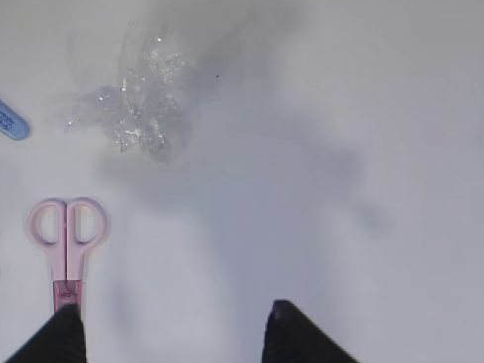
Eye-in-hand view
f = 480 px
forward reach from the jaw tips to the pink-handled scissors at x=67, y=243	7.5 in
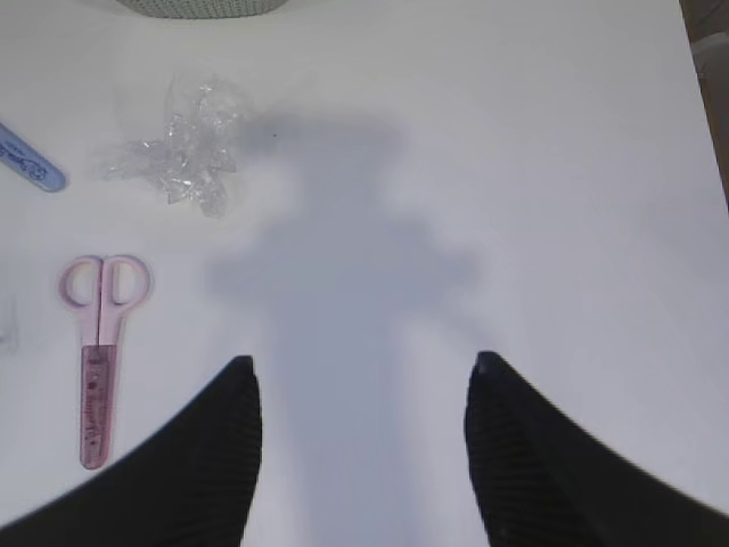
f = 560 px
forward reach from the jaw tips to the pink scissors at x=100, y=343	7.3 in
